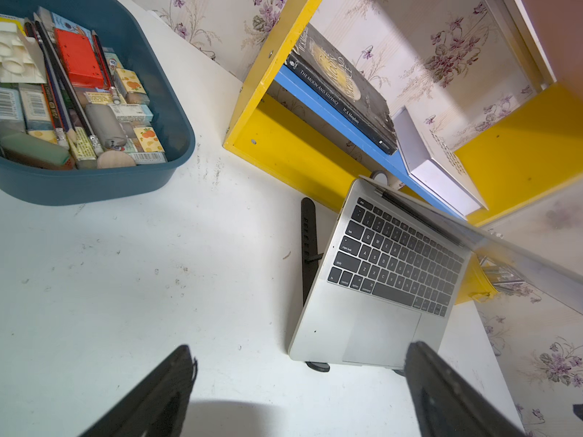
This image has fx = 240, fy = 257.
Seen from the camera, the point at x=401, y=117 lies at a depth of 19 inches.
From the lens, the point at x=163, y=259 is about 10 inches away.
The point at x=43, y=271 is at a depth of 8 inches.
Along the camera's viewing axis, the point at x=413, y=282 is 14 inches out.
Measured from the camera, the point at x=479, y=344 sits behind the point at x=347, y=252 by 13 inches.
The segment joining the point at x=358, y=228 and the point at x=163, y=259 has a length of 8 inches.
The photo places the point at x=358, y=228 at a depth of 11 inches.
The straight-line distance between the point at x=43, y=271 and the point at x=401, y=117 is 22 inches.
